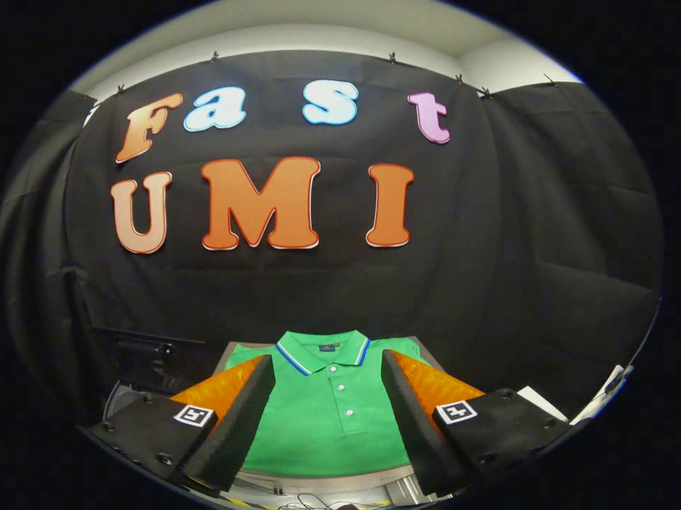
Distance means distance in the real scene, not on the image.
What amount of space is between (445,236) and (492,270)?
14.17 inches

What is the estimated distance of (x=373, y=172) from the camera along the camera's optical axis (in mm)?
700

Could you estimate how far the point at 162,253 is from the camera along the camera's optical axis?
0.605m

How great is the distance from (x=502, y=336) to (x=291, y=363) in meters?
1.068

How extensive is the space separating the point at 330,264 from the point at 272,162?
1.353 feet

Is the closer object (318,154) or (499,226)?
(318,154)

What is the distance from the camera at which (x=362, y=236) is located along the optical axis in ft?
2.399

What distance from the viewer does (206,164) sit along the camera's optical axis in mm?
575

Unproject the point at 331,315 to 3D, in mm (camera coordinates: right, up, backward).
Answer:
(-29, -239, -762)

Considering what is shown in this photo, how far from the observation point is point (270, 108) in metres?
0.583

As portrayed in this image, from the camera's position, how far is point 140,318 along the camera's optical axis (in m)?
0.627

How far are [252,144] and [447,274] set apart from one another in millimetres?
876

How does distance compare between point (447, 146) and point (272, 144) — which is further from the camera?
point (447, 146)

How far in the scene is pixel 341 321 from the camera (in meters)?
0.774

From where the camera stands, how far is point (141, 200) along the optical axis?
1.776 feet

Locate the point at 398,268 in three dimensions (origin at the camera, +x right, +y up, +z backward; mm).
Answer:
(202, -55, -779)

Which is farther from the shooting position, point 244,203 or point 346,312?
point 346,312
